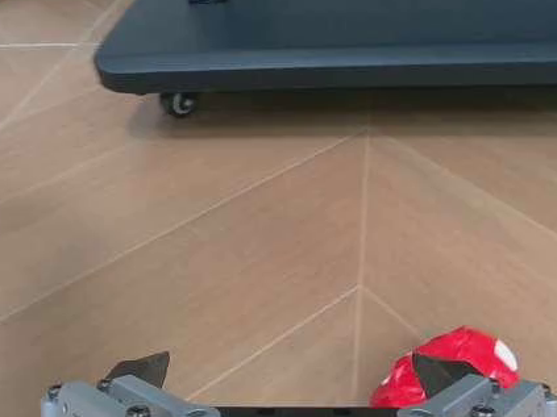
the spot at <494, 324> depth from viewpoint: 13 inches
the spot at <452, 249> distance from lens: 15 inches
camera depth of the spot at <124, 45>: 19 inches
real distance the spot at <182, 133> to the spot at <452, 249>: 11 inches
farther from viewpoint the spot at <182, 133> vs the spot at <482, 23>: the spot at <182, 133>
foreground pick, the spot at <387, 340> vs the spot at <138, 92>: the spot at <387, 340>
